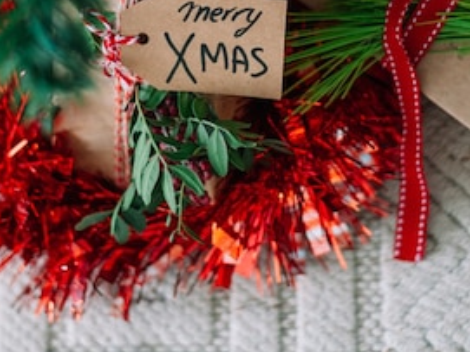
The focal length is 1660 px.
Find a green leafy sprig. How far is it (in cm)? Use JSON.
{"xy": [174, 158], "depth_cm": 83.5}
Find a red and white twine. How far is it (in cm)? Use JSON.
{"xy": [129, 0], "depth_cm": 83.0}
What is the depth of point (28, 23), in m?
0.627
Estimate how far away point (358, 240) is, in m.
0.951
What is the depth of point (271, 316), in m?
0.945
